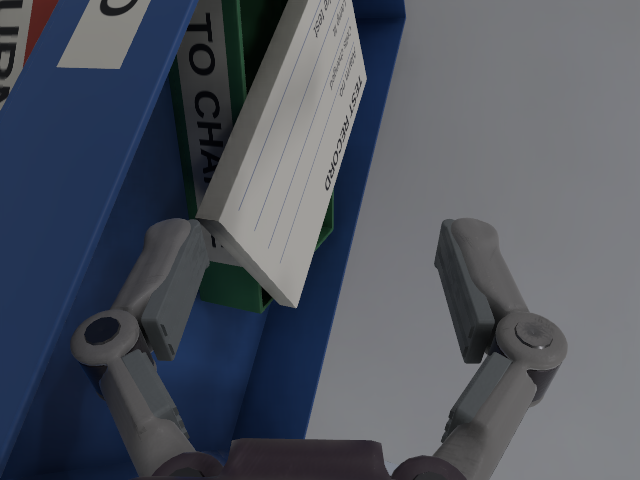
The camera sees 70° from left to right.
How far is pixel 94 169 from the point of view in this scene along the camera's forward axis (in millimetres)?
88

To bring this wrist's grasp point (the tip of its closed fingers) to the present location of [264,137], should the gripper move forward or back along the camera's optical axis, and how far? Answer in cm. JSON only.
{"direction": "forward", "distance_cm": 2.0}

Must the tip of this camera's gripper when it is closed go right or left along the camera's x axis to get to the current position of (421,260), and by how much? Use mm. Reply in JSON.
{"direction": "right", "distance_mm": 74}

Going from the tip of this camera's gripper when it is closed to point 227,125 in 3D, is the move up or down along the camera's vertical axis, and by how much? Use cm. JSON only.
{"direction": "up", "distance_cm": 3.9}

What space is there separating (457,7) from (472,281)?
30.0 cm

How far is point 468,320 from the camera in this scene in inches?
3.72

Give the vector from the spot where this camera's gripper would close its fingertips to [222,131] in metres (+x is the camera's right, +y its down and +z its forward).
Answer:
(-0.032, -0.038, 0.029)

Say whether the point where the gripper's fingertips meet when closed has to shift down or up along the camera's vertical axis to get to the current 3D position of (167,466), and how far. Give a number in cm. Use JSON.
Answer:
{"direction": "down", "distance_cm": 3.3}

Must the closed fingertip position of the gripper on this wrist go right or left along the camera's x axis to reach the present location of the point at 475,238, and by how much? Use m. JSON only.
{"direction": "right", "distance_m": 0.037}

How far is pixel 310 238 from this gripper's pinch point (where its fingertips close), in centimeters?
7.2

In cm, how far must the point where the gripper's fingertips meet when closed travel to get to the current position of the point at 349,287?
23.1

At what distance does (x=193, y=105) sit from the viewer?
0.149 metres

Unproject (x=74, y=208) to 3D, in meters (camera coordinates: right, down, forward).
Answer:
(-0.046, -0.006, 0.086)

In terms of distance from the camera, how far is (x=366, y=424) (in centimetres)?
33.8

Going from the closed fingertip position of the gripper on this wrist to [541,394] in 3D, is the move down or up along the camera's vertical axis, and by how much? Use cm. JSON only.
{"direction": "down", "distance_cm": 2.8}

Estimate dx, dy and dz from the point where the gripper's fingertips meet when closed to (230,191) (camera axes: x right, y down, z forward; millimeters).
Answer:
(-25, -16, 7)

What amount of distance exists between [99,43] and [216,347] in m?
0.137

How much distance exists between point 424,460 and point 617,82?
1.046ft

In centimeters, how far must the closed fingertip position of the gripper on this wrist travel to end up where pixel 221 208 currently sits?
3.0

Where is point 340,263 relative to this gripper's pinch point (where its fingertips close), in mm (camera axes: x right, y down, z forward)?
(11, 11, 128)
